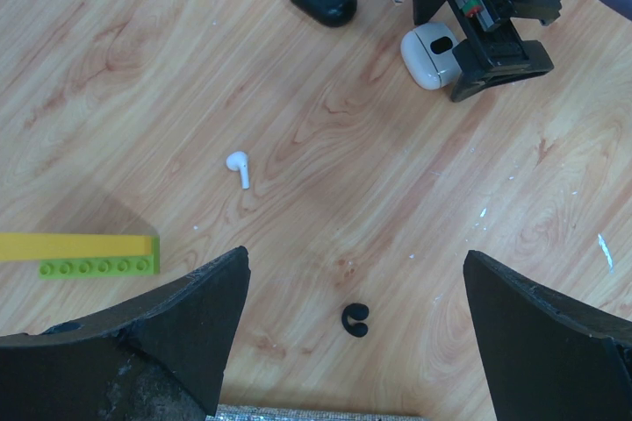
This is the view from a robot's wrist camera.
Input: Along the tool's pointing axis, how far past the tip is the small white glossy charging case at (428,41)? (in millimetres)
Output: 221
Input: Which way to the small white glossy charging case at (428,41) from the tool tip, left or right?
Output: right
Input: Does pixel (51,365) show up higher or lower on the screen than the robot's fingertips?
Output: lower
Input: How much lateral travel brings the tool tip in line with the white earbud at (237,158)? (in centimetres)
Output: 10 left
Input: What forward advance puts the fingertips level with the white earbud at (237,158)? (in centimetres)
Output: 15
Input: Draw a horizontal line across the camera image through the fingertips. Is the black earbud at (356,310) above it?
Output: no
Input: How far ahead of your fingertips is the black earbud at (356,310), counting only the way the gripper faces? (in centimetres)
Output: 5
